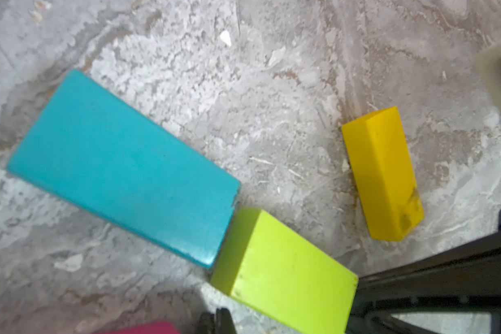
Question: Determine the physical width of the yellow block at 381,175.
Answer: That'd be about 3.2 cm.

